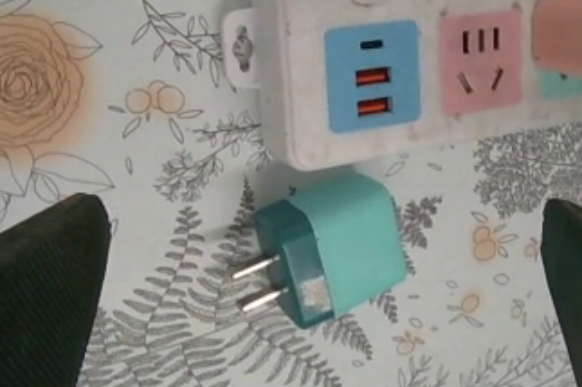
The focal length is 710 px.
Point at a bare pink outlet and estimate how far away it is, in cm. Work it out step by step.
Location: (480, 44)
Edges: (481, 13), (481, 110)
Size in pixels = 110 - 13 = 97 px
Real size ≈ 3.4 cm
Distance = focal length · real size / size in pixels = 710 · 3.4 / 97 = 24.9 cm
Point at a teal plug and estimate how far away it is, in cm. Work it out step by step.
Location: (328, 238)
Edges: (295, 195), (339, 315)
Size in pixels = √((339 - 295)² + (315 - 195)²) = 128 px
Real size ≈ 4.5 cm
Distance = focal length · real size / size in pixels = 710 · 4.5 / 128 = 25.0 cm
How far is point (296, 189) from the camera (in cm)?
26.0
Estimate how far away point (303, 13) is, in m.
0.216
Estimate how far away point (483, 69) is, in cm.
24.6
